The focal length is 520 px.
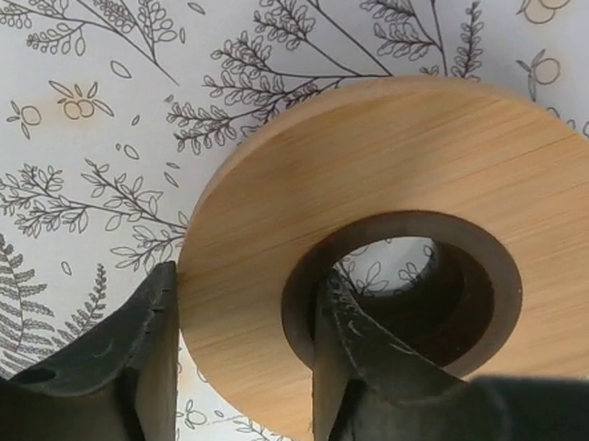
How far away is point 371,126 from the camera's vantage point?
114 mm

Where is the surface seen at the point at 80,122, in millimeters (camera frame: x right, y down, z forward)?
(-62, -28, 145)

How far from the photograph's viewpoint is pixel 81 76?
14.0cm

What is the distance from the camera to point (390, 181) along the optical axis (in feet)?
0.395

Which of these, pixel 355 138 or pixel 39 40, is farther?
pixel 39 40

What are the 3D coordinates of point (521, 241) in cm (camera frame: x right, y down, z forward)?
(5.5, 0.5, 13.0)

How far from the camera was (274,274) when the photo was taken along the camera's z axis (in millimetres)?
132

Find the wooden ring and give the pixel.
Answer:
[424,150]

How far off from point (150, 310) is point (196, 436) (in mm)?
103

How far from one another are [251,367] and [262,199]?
0.053m

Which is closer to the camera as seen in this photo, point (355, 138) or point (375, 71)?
point (355, 138)

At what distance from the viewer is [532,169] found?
120 millimetres

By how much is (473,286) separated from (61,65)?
130mm

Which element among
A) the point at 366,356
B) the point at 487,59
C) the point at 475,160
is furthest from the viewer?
the point at 487,59

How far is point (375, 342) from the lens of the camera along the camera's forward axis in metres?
0.092

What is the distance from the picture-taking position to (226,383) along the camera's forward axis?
0.150 m

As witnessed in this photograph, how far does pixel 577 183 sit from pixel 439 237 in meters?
0.033

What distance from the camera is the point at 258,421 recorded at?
15.8cm
